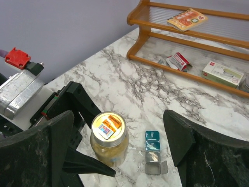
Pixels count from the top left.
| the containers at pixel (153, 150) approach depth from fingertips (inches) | 2.5 |
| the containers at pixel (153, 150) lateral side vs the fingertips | right |
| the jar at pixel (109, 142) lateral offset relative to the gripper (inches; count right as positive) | -0.4 |
